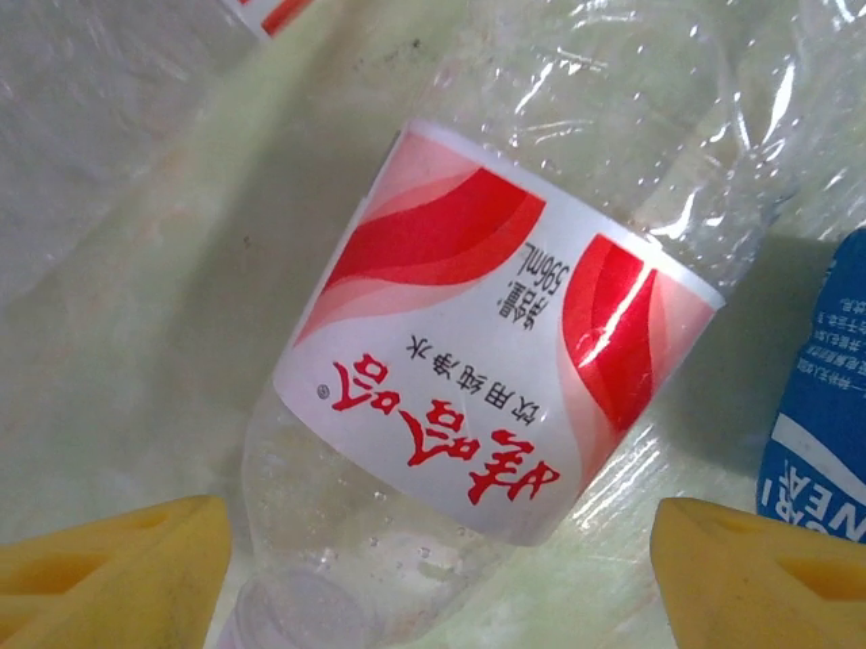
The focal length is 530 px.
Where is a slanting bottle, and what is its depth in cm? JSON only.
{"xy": [555, 229], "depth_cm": 7.1}
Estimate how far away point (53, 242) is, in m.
0.14
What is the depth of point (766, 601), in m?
0.06
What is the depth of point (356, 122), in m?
0.13
